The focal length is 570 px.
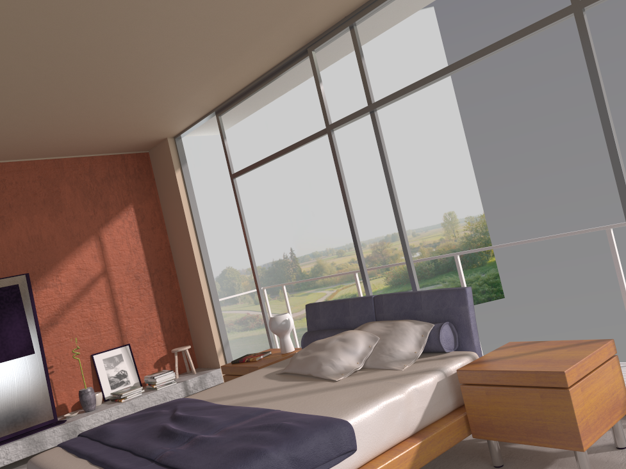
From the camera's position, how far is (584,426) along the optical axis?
2690 mm

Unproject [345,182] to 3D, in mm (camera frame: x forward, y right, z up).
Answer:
(4917, 277, 448)

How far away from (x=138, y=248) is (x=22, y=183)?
59.0 inches

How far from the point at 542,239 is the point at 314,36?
2.50 meters

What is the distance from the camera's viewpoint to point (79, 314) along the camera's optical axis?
6.52m

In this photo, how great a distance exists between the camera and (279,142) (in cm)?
2399

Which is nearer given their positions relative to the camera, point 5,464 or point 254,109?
point 5,464

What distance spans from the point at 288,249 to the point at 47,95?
19246mm

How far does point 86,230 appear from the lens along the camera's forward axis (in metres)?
6.73

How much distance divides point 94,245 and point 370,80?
63.1 feet

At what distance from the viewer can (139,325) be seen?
6.92 metres

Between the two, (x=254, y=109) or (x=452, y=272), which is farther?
(x=452, y=272)

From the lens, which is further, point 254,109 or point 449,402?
point 254,109

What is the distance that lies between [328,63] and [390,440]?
3.88 meters

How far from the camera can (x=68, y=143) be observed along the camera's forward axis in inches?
244

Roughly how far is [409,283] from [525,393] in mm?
21203

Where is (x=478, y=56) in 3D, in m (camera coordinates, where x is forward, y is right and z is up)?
(3.75, 1.09, 1.17)

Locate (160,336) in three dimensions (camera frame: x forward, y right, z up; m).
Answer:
(7.07, -1.90, -1.28)

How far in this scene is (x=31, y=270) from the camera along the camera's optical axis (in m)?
6.28

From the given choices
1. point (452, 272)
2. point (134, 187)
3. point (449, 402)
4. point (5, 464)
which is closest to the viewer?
point (449, 402)

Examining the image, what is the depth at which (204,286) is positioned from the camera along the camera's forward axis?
22.7 ft

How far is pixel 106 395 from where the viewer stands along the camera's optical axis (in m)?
6.45

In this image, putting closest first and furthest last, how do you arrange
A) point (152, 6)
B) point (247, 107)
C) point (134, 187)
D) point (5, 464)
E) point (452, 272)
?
point (152, 6) < point (5, 464) < point (247, 107) < point (134, 187) < point (452, 272)
